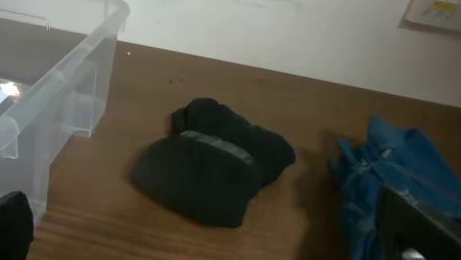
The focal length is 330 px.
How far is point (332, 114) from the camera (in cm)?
53.4
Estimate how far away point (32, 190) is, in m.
0.243
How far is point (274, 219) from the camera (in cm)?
31.9
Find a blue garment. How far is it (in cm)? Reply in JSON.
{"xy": [398, 161], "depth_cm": 34.2}
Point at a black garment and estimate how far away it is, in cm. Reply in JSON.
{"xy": [195, 175], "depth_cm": 29.7}
